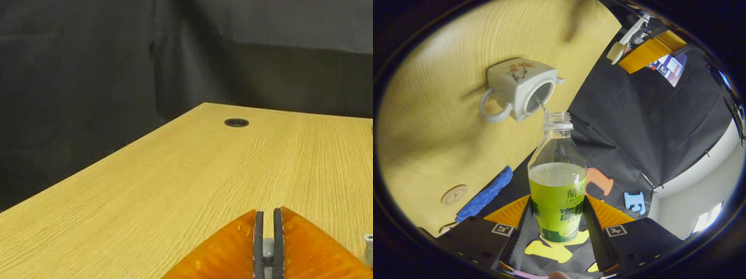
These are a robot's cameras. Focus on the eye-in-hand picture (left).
What's the z-distance of the spot at pixel (169, 108) from the camera, in m? Use a full sentence.
Relative to the camera, the spot at pixel (169, 108) sits at a depth of 0.936 m.
What's the z-distance of the spot at pixel (154, 144) from the camera, in m? Use a full sentence.
Relative to the camera, the spot at pixel (154, 144) sits at a depth of 0.532 m.
What's the z-distance of the spot at pixel (330, 1) from the camera, in m? Use a full sentence.
Relative to the camera, the spot at pixel (330, 1) sits at a depth of 0.580 m.
What's the z-distance of the spot at pixel (217, 57) from the camera, in m? Use a full sentence.
Relative to the camera, the spot at pixel (217, 57) sits at a depth of 0.799 m.
What's the z-distance of the spot at pixel (223, 188) from the camera, in m? Use a full sentence.
Relative to the camera, the spot at pixel (223, 188) sits at a depth of 0.374 m.
